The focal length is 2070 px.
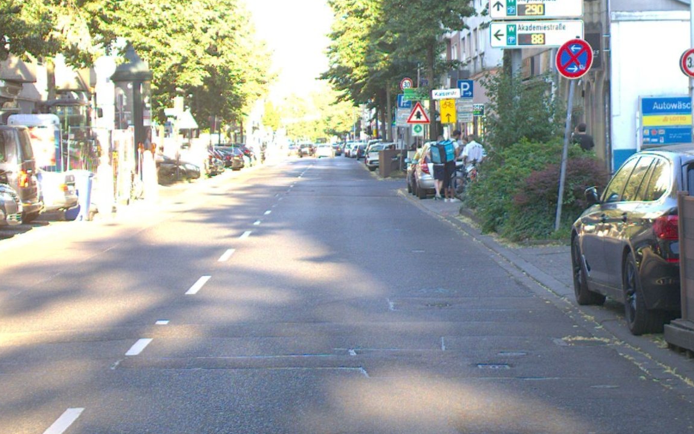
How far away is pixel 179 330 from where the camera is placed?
17.1 meters

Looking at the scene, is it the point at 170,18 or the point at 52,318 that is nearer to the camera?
the point at 52,318

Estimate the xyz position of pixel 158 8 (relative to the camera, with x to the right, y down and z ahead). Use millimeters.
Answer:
(-5218, -5730, 57201)

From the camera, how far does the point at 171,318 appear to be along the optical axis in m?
18.3

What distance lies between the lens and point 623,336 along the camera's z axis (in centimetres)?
1675

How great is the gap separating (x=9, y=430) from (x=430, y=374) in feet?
11.3

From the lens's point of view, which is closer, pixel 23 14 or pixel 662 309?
pixel 662 309

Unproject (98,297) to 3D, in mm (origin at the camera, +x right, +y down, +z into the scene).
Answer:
(-2565, 827, 21407)

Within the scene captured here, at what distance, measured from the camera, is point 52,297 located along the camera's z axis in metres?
21.4

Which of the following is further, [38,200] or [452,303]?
[38,200]

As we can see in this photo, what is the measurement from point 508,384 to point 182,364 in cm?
250

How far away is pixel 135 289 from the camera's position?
2208cm

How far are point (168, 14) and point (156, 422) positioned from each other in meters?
46.2

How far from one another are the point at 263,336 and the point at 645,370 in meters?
3.72

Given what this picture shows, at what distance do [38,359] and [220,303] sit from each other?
15.8ft

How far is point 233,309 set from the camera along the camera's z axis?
62.7 feet

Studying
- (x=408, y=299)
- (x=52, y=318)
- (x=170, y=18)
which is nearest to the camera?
(x=52, y=318)

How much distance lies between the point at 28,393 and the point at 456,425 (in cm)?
321

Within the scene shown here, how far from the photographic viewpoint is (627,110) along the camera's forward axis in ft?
172

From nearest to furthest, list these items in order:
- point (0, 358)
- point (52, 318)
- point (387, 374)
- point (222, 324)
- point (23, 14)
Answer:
point (387, 374) < point (0, 358) < point (222, 324) < point (52, 318) < point (23, 14)

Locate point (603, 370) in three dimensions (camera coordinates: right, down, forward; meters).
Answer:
(1.74, 1.03, 14.02)

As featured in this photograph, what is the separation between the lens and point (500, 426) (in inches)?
445

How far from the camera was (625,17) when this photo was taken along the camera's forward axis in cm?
5238
